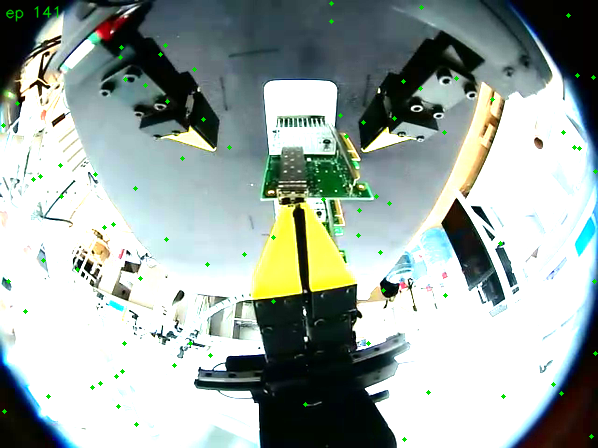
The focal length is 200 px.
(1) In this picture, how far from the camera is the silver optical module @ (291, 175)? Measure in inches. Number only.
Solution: 4.1
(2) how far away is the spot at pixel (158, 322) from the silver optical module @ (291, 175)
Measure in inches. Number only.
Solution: 105.5
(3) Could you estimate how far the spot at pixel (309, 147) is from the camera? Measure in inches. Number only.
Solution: 5.7
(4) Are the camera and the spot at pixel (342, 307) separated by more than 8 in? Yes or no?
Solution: No
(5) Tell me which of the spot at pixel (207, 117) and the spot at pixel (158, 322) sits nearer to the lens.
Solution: spot at pixel (207, 117)
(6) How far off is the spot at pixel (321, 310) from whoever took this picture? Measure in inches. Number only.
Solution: 3.6
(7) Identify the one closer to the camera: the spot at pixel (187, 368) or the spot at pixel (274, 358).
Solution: spot at pixel (274, 358)
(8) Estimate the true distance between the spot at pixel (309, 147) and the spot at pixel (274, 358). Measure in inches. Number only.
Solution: 5.7
